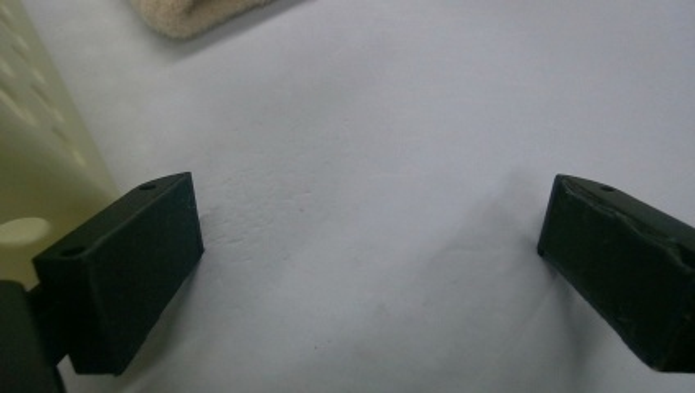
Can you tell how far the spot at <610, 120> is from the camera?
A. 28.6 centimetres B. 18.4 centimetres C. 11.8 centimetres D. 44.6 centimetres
C.
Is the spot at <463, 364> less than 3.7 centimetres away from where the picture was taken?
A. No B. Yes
A.
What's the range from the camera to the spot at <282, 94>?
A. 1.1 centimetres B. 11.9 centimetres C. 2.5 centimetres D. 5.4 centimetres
B.
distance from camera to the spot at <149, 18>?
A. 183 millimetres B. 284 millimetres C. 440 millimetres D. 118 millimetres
D.
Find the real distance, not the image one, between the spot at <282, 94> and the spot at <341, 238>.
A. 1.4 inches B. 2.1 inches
B.
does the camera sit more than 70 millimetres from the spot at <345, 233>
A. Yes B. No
A.
